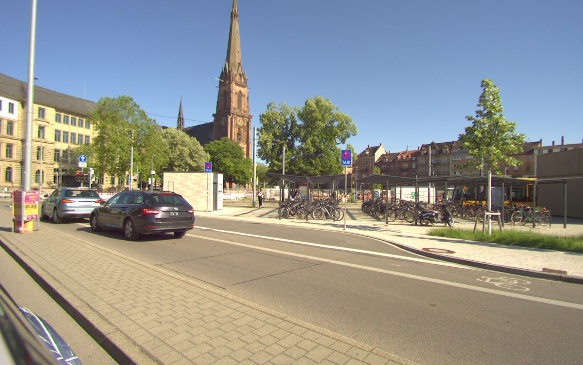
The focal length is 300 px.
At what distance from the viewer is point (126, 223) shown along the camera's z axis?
29.2 ft

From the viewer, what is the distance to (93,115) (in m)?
63.9

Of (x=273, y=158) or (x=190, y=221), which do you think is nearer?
(x=190, y=221)

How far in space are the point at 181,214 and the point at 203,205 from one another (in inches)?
516

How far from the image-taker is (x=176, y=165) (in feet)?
232

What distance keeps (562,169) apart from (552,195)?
2.00m

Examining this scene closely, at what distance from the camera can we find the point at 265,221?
15.9 metres

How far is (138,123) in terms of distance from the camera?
63.5m

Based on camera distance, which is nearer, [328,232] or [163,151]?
[328,232]

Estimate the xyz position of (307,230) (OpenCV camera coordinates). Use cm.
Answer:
(83, 192, 1218)

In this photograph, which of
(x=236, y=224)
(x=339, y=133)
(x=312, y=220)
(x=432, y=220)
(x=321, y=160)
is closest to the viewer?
(x=236, y=224)

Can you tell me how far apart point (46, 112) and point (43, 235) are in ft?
245

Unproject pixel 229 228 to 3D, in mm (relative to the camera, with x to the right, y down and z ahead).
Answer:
(-2442, 1955, 12924)

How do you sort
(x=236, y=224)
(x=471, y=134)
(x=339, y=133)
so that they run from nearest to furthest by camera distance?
(x=471, y=134) < (x=236, y=224) < (x=339, y=133)

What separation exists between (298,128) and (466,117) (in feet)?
181

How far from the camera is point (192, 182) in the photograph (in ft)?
73.0

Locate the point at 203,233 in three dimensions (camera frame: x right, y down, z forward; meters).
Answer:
(-3.06, 1.86, 11.10)

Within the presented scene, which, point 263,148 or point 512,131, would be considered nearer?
point 512,131

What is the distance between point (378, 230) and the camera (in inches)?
518

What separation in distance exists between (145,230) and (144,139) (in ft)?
199

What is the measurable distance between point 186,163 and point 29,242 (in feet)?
219

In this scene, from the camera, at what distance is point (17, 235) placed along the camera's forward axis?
899cm

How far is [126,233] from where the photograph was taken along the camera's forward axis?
29.4ft
